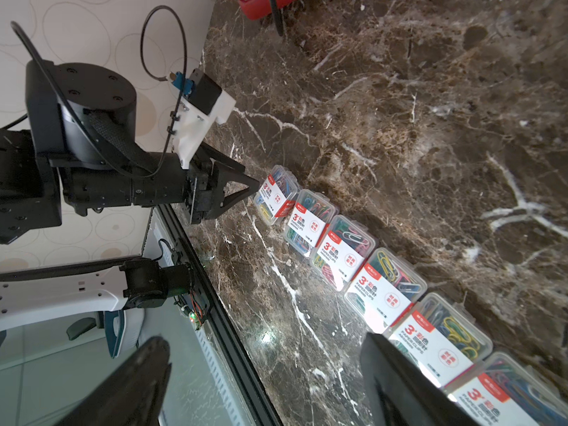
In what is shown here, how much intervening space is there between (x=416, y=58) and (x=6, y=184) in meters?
0.369

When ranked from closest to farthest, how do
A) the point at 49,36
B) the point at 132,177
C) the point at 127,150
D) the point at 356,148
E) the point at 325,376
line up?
the point at 127,150 < the point at 132,177 < the point at 356,148 < the point at 325,376 < the point at 49,36

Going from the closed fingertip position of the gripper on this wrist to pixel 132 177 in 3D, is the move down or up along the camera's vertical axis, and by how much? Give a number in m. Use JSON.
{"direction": "up", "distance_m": 0.083}

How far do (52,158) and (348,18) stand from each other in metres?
0.330

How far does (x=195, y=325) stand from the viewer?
19.75 inches

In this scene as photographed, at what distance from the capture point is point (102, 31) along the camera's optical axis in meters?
0.438

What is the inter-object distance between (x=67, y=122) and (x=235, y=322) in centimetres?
37.9

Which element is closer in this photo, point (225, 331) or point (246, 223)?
point (246, 223)

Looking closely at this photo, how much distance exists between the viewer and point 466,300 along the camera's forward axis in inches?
8.52

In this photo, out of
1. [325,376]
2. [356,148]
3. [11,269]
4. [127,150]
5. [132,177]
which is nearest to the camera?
[127,150]

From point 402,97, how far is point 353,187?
0.313ft

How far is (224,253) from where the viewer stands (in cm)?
46.2

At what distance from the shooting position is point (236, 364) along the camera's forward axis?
0.432 m

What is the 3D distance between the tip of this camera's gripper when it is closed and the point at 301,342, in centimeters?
27.0

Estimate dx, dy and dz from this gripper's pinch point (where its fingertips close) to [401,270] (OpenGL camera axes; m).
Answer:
(0.115, 0.000, -0.136)

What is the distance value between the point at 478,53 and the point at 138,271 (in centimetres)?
56.1

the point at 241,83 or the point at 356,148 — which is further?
the point at 241,83

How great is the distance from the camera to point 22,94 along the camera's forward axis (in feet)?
1.357

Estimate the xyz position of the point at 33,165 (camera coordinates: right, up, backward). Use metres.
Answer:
(-0.217, 0.038, -0.189)

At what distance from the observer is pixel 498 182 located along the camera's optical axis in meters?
0.203

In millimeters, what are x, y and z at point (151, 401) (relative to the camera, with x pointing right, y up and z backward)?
(-47, -62, -81)

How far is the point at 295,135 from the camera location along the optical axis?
0.339 m

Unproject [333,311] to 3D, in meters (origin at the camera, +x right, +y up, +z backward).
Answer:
(0.060, -0.114, -0.303)

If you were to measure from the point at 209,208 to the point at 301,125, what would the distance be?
16.4 centimetres

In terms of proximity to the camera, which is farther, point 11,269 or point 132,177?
point 11,269

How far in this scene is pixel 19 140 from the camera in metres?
0.191

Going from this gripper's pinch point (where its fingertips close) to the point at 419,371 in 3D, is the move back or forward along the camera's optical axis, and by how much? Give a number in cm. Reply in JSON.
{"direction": "back", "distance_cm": 1.8}
